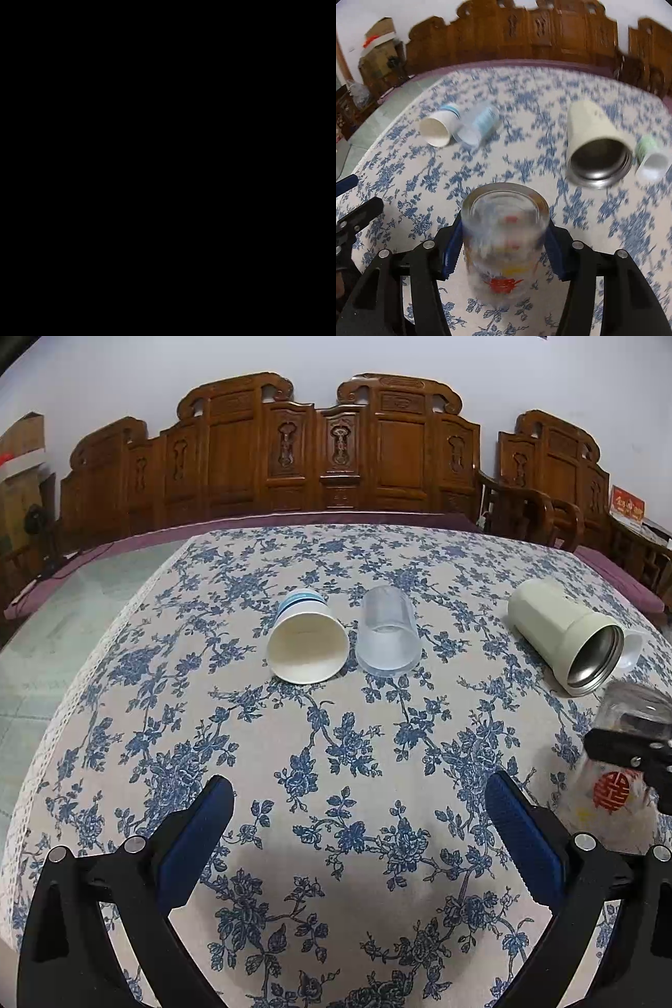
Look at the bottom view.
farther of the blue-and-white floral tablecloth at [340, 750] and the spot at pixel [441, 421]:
the spot at pixel [441, 421]
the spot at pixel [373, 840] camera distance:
7.1 inches
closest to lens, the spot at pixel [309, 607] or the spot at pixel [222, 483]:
the spot at pixel [309, 607]
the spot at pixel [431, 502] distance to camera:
46.1 inches
